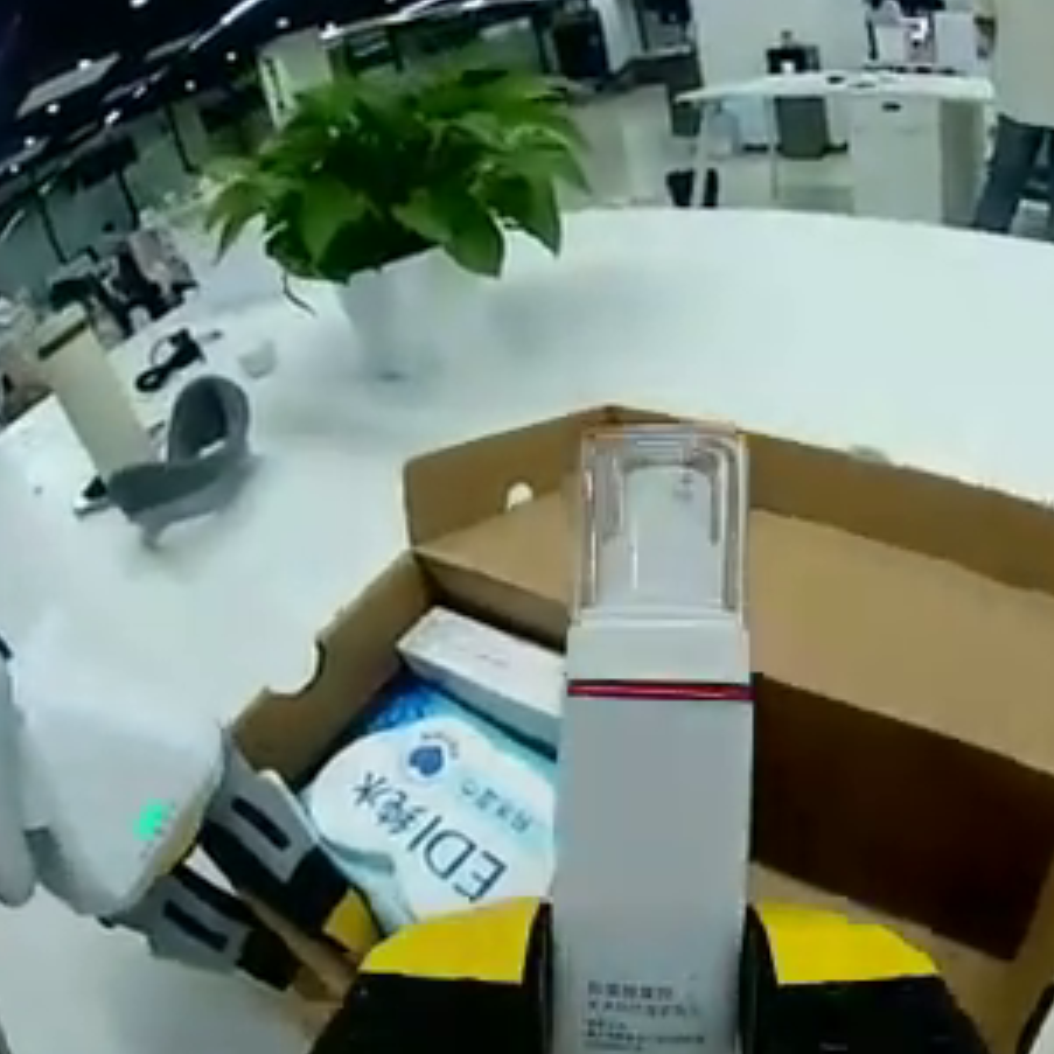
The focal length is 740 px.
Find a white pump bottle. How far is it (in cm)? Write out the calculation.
Location: (649, 842)
Opposite edges: (557, 802), (749, 807)
Size in pixels = sqrt((749 - 557)**2 + (807 - 802)**2) = 192 px
True size ~ 2.7 cm
Distance = focal length * true size / size in pixels = 740 * 2.7 / 192 = 10.4 cm
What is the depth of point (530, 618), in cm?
29.3
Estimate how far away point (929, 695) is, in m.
0.22
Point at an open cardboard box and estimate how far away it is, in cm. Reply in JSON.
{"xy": [989, 639], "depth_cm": 26.0}
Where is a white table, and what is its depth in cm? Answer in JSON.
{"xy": [989, 351], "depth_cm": 55.5}
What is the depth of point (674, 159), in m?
4.30
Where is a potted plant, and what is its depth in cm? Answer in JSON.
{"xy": [400, 176], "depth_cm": 55.6}
